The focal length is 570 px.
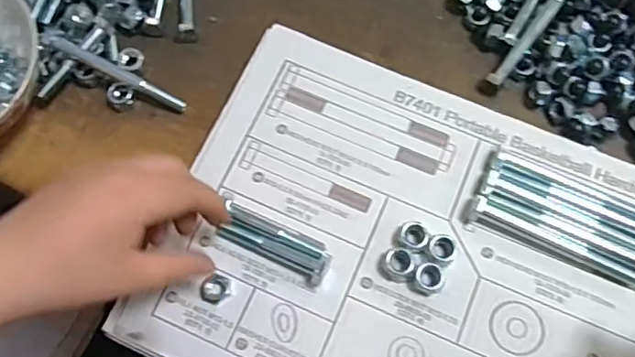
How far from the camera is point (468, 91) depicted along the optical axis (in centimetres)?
41.3

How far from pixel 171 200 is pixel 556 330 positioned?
0.23 metres

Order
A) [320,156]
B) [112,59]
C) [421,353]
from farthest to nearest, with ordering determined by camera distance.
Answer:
[112,59] > [320,156] > [421,353]

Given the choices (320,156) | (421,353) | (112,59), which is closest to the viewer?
(421,353)

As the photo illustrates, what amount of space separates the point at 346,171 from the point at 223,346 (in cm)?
13.2

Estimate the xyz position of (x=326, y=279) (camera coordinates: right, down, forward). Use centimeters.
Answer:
(0.6, 6.2, 34.5)

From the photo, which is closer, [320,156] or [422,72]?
[320,156]

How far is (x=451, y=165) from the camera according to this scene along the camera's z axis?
0.37 m

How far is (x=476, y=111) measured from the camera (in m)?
0.38

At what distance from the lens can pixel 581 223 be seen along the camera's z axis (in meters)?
0.35

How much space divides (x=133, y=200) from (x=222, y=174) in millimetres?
100

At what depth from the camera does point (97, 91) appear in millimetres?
413

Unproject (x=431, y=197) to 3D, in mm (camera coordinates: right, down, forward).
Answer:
(73, 12, 363)

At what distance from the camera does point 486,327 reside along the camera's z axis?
1.101 feet

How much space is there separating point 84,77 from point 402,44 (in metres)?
0.24

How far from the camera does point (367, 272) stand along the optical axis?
1.136 ft

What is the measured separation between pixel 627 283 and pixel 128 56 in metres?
0.37

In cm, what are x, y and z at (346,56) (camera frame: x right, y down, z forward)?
(2.1, -8.6, 39.8)

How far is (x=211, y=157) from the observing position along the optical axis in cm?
36.8

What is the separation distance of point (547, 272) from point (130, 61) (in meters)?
0.32

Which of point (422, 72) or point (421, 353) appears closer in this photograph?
point (421, 353)

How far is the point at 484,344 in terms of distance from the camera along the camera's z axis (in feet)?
1.09

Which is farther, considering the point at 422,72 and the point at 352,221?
the point at 422,72
